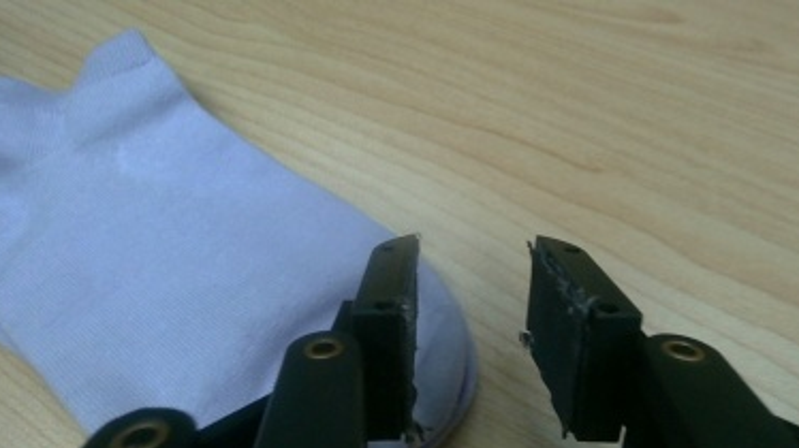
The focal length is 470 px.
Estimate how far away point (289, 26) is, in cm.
19.3
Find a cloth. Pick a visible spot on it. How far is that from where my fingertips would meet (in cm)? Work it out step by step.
Where the fingertips would meet: at (465, 291), depth ≈ 11.2 cm
Cloth: at (169, 257), depth ≈ 12.4 cm
Forward = object depth - fingertip depth = 12.4 - 11.2 = 1.2 cm
Right of the fingertips ≈ -7.8 cm
Down from the fingertips ≈ -0.8 cm
Total distance = √(forward² + right² + down²) = √(1.2² + (-7.8)² + (-0.8)²) = 7.9 cm
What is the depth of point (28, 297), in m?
0.13
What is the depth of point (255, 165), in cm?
14.5
